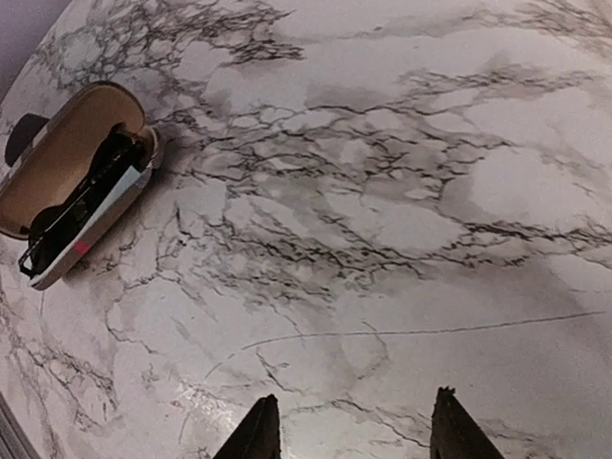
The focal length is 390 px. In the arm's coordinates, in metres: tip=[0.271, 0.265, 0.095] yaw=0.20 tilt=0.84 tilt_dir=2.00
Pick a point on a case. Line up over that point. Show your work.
Case: at (51, 159)
Going straight down, the gripper lands at: (399, 388)
Error right in the image ≈ -0.231 m
Error up in the image ≈ 0.138 m
Image right, in the arm's axes = (cos(yaw), sin(yaw)) = (cos(0.20), sin(0.20)) = (0.980, 0.199)
Image up, in the arm's axes = (-sin(yaw), cos(yaw)) = (-0.199, 0.980)
Move = error right × image right + error up × image up = -0.231 × (0.980, 0.199) + 0.138 × (-0.199, 0.980) = (-0.254, 0.089) m
Goal = tip + move = (0.271, 0.265) + (-0.254, 0.089) = (0.017, 0.354) m
Distance to move = √((-0.254)² + 0.089²) = 0.269 m
Lined up before the move (within 0.02 m)? 0.269 ≥ 0.02, so no
